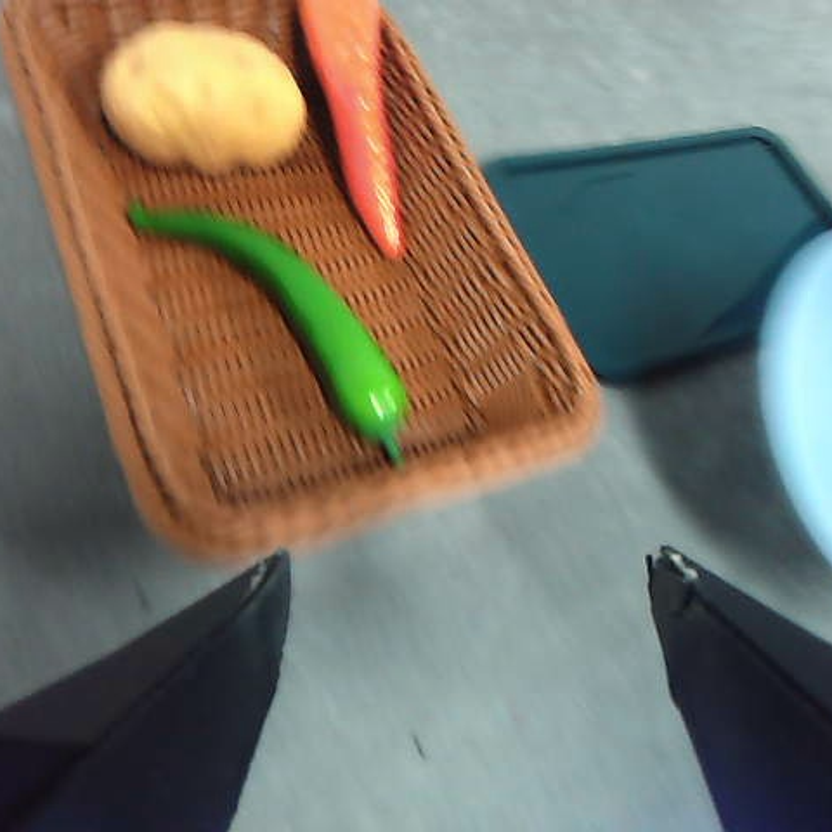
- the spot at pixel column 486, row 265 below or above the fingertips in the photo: above
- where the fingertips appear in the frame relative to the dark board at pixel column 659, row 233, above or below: below
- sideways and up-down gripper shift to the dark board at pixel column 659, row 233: 12.0cm to the right, then 0.5cm up
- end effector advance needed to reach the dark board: 40.3cm
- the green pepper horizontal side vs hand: left
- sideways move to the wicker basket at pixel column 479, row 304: 0.3cm to the right
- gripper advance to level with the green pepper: 22.7cm
